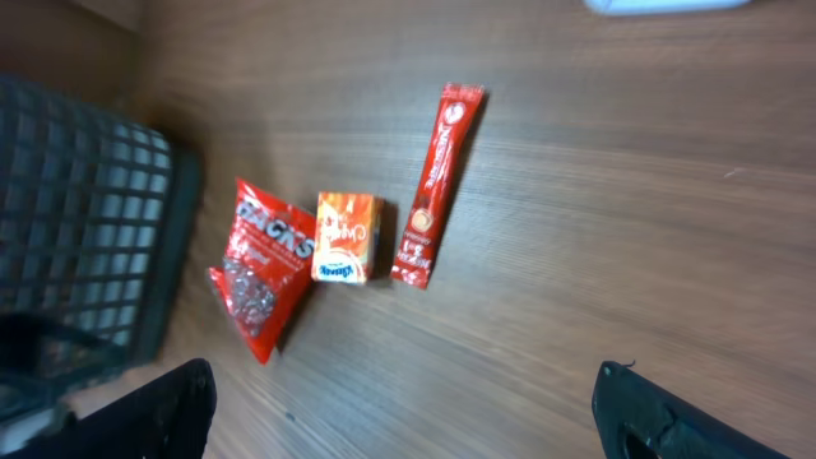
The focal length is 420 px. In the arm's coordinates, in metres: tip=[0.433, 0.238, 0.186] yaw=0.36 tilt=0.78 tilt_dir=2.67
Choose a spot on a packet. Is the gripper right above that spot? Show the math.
Packet: pixel (262, 281)
Spot straight below the gripper: (580, 318)
Error right in the picture: about -0.266 m
Error up in the picture: about 0.021 m
Picture right, in the arm's axes = (cos(yaw), sin(yaw)) = (cos(0.36), sin(0.36)) = (0.936, 0.352)
Picture up, in the arm's axes = (-sin(yaw), cos(yaw)) = (-0.352, 0.936)
Move = error right * picture right + error up * picture up = -0.266 * (0.936, 0.352) + 0.021 * (-0.352, 0.936) = (-0.256, -0.074) m
New position = tip + move = (0.433, 0.238) + (-0.256, -0.074) = (0.177, 0.164) m
Distance to move = sqrt((-0.256)^2 + (-0.074)^2) = 0.266 m
Lined up (within 0.02 m)? 0.266 >= 0.02, so no
